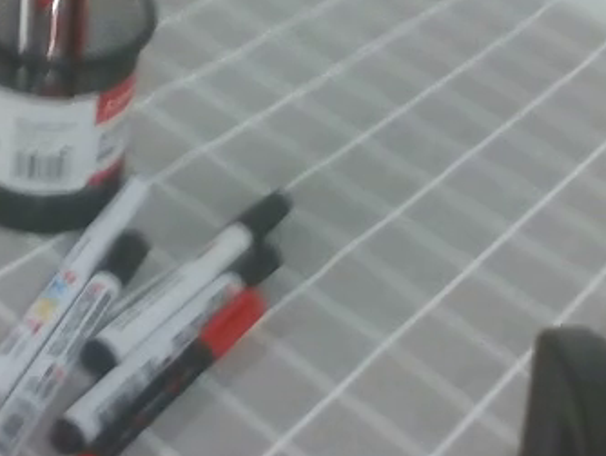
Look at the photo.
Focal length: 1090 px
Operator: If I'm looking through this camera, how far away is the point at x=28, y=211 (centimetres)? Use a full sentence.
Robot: From where the picture was taken, the point at x=28, y=211 is about 46.4 centimetres away.
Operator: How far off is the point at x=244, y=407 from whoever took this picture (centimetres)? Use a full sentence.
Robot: The distance from the camera to the point at x=244, y=407 is 42.8 centimetres.
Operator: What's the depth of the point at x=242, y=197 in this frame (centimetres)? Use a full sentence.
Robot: From the lens, the point at x=242, y=197 is about 52.2 centimetres away.
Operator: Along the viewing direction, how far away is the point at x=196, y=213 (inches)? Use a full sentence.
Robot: Measured from the camera, the point at x=196, y=213 is 19.9 inches away.
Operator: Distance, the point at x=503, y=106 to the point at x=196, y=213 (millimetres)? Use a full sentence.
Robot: The point at x=196, y=213 lies at a distance from the point at x=503, y=106 of about 210 millimetres.
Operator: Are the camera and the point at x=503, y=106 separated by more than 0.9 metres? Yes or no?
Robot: No.
